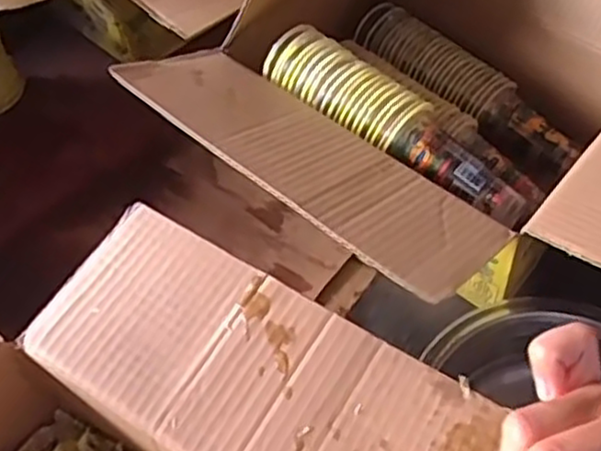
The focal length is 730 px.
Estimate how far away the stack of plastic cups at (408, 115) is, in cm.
62.9
